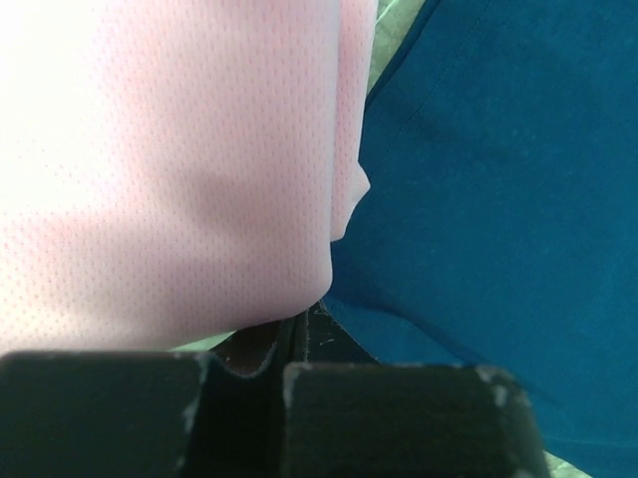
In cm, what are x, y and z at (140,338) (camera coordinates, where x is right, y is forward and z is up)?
(-3.8, 8.2, -2.0)

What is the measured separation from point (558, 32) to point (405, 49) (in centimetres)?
7.4

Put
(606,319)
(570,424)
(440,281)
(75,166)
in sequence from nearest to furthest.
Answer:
(75,166)
(440,281)
(606,319)
(570,424)

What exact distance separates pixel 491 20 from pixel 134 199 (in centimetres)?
17.2

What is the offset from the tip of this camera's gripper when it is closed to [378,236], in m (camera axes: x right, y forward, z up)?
(0.036, 0.047, 0.020)

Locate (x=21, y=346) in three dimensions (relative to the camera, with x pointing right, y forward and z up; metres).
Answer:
(-0.060, 0.078, -0.021)

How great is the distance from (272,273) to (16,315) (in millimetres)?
50

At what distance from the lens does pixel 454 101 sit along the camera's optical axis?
17.9cm

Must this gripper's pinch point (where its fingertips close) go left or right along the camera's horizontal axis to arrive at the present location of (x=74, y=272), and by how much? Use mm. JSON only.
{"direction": "left", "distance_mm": 40}

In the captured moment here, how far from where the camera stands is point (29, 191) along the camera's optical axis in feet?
0.222

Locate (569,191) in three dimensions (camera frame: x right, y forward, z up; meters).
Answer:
(0.136, 0.208, 0.027)

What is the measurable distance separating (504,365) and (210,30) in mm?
255

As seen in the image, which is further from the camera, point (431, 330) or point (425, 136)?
point (431, 330)

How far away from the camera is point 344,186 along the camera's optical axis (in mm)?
81

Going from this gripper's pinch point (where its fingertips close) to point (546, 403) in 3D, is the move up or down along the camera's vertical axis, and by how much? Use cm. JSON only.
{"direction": "down", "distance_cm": 9.4}

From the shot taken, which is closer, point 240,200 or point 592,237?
point 240,200

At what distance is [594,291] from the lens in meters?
0.236

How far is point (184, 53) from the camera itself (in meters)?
0.062

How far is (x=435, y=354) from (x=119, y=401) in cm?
22.3

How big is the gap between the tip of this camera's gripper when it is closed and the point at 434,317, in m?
0.104

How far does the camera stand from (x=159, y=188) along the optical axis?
2.79 inches

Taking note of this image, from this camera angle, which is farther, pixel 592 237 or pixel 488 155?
pixel 592 237

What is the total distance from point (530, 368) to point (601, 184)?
0.400 ft

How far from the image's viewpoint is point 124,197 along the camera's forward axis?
0.230ft

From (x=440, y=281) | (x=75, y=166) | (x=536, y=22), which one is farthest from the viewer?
(x=440, y=281)

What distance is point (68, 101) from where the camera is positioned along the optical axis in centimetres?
6.4

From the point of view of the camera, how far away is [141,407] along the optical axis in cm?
3.1
